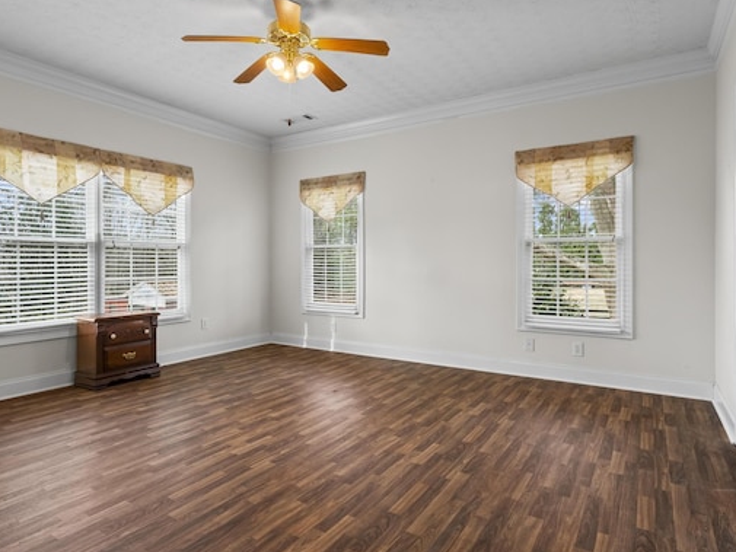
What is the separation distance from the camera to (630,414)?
3.63 meters

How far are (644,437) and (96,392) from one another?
449cm

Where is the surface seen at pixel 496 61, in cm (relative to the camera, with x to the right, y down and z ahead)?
(114, -191, 410)

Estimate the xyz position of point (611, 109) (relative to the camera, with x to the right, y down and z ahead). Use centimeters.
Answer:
(228, -156, 433)

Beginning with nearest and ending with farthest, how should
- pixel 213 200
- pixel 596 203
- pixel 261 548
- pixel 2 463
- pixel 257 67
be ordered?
pixel 261 548 → pixel 2 463 → pixel 257 67 → pixel 596 203 → pixel 213 200

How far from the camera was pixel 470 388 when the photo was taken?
437 centimetres

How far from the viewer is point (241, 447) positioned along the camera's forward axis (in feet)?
9.81

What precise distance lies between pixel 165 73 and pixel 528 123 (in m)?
3.59

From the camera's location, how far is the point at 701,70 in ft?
12.9

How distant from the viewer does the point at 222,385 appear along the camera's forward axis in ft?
14.7

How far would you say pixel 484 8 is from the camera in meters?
3.21

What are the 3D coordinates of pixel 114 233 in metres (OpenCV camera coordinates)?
(-2.67, -0.45, 4.89)

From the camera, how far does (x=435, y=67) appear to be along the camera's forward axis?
13.9ft

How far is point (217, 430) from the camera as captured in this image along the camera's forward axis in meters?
3.30

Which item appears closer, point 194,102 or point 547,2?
point 547,2

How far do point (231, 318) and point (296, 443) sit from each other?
343 centimetres

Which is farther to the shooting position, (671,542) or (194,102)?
(194,102)

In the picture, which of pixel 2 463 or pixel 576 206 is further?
pixel 576 206

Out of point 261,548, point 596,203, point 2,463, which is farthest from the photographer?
point 596,203

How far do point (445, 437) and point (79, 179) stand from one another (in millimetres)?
4117

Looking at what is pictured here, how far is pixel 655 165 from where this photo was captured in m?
4.15

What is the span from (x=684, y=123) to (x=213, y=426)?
4.61 meters

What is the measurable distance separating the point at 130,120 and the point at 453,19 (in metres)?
3.56
